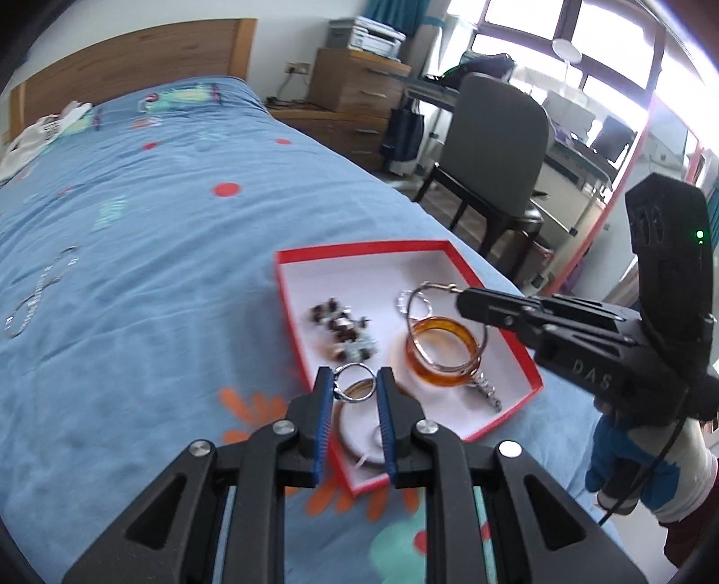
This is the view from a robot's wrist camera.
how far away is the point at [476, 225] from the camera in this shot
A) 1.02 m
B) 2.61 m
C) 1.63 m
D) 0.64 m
C)
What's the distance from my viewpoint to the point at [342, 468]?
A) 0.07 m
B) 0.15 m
B)
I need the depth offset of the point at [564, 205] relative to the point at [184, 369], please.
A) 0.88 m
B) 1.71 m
A)
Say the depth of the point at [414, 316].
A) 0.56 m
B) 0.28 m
B)
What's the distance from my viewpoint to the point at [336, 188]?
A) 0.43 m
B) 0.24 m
A)
